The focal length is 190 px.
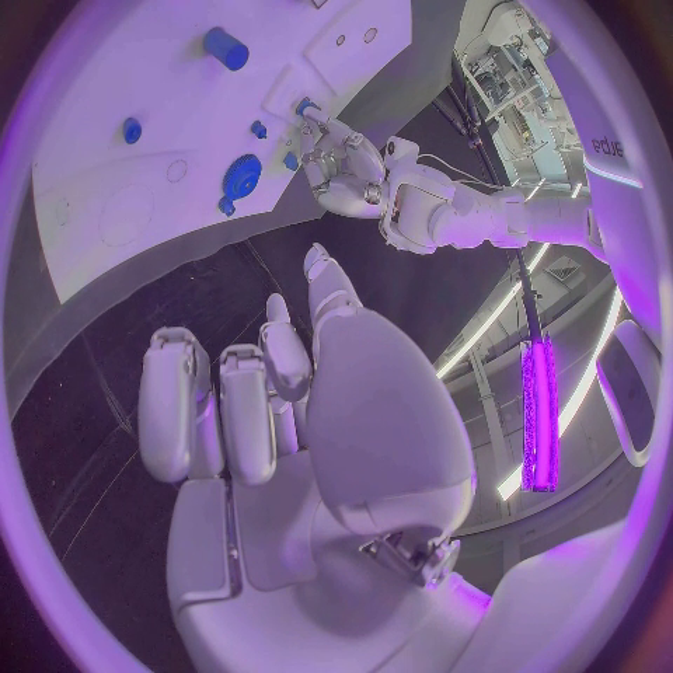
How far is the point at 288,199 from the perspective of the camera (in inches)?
16.06

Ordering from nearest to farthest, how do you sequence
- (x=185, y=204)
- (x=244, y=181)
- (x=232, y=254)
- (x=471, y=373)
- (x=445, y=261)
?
(x=185, y=204) < (x=244, y=181) < (x=232, y=254) < (x=445, y=261) < (x=471, y=373)

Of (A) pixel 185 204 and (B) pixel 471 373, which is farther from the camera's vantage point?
(B) pixel 471 373

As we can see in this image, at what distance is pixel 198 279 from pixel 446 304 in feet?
4.45

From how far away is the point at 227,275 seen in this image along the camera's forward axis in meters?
0.74

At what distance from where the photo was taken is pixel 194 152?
0.414ft

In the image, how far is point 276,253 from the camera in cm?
80.7

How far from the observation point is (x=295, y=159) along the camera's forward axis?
0.861ft

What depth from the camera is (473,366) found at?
227.0cm

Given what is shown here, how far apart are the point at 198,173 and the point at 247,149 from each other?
7.0cm

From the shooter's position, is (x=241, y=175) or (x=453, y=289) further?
(x=453, y=289)

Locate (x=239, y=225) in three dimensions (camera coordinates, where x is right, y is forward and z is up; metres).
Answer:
(-0.179, 0.322, 0.175)

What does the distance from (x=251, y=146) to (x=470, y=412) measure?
10.349 feet

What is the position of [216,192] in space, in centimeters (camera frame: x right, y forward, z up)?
(-15.5, 20.2, 15.7)

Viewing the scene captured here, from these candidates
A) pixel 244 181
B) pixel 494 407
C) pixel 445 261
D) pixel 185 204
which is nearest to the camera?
pixel 185 204

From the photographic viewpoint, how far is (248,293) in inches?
32.30

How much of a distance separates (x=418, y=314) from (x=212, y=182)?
45.00 inches

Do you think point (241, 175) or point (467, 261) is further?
point (467, 261)

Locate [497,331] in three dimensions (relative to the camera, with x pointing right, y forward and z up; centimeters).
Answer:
(270.4, 235.7, 5.8)

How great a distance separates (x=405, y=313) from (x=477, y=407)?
2178mm

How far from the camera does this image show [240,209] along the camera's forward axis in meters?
0.28

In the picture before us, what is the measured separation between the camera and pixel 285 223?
1.687ft

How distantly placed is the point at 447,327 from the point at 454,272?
31.0 centimetres
